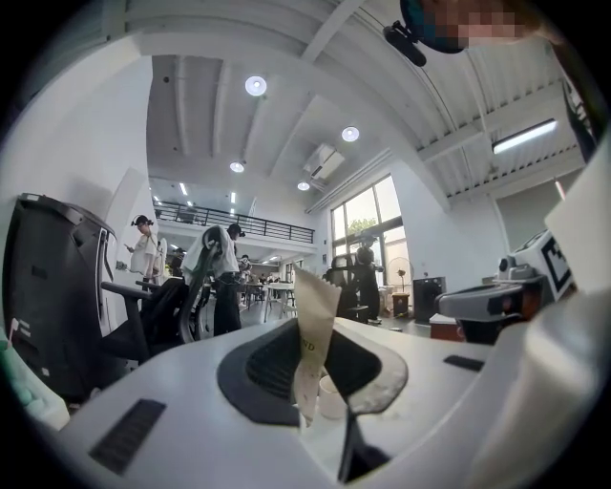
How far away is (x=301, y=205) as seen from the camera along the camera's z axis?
23.006 feet

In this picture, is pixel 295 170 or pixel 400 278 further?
pixel 295 170

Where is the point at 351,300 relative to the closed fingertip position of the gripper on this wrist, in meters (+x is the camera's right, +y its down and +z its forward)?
(0.426, 0.487, 1.214)

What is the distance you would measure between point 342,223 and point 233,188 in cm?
498.4

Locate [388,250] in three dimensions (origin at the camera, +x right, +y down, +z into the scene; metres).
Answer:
(2.440, 0.164, 4.023)

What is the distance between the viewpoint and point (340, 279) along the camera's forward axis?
149.8 centimetres

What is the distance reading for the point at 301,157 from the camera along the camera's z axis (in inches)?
207.84

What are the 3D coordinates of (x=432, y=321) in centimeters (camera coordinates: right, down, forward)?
(105.4, 64.1, 89.4)

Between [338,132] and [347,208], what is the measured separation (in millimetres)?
2940

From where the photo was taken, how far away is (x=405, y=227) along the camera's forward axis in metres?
3.376

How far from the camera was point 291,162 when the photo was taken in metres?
5.537

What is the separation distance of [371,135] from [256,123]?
12.939 ft

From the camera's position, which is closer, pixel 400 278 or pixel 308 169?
pixel 400 278

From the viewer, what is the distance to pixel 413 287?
2.470 m

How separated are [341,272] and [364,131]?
4938mm

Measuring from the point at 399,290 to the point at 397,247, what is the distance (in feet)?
4.015

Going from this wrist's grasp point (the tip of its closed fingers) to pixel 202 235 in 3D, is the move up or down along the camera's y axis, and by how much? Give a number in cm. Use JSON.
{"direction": "up", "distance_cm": 11.1}

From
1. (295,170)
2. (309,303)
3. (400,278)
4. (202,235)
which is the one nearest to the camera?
(309,303)

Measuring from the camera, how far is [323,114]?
11.612 ft

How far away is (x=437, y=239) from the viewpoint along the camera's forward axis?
2.615m

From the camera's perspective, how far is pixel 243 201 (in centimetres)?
641.9

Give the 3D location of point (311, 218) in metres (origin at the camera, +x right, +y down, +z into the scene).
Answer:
(0.212, -1.369, 7.157)

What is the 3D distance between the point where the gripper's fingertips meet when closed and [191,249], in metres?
0.879

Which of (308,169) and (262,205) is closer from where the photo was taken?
(308,169)

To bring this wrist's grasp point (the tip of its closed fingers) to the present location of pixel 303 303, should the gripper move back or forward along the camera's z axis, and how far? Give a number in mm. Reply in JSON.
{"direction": "back", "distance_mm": 21}

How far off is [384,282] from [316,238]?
3.757m

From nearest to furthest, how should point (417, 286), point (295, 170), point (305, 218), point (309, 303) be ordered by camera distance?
point (309, 303) < point (417, 286) < point (295, 170) < point (305, 218)
